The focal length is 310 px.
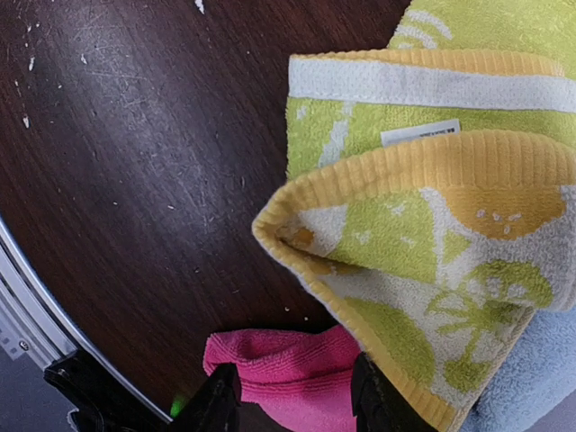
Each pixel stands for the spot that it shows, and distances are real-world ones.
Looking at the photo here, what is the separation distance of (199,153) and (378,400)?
11.6 cm

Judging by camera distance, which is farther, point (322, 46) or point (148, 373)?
point (148, 373)

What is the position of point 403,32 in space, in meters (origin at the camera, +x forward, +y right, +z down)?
(0.103, 0.045, -0.073)

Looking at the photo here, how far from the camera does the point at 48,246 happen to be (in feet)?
0.472

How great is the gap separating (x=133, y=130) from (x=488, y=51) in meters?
0.157

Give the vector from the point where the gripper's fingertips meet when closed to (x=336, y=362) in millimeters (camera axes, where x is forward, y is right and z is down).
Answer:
(32, 18, 12)

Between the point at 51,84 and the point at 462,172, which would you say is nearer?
the point at 462,172

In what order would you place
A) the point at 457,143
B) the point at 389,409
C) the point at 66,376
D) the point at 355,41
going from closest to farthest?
the point at 389,409 < the point at 457,143 < the point at 355,41 < the point at 66,376

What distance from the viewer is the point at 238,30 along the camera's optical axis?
0.112 metres

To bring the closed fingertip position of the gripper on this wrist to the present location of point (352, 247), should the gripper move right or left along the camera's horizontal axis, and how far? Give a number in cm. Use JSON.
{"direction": "right", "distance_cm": 2.1}

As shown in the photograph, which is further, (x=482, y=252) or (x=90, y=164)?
(x=90, y=164)

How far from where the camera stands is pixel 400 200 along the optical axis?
101 millimetres

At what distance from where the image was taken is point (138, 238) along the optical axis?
0.141 metres

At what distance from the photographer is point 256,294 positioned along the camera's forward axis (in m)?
0.150

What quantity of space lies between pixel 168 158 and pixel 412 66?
0.109 metres

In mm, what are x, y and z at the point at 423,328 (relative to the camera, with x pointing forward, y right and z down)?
(115, 56, 48)

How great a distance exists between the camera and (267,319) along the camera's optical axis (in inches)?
6.11

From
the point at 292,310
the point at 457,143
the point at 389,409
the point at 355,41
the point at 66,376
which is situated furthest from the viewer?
the point at 66,376

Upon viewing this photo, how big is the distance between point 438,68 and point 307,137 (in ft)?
0.186

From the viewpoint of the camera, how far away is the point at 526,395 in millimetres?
87

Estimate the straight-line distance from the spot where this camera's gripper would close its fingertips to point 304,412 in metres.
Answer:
0.054

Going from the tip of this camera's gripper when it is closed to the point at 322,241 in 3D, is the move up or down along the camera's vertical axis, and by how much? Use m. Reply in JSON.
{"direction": "up", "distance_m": 0.044}

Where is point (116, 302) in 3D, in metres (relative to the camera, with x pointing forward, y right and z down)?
(0.155, -0.104, 0.052)

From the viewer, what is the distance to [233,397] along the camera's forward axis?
0.089m

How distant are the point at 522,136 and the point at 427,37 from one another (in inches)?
2.14

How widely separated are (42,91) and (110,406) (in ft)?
0.755

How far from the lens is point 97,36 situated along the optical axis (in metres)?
0.109
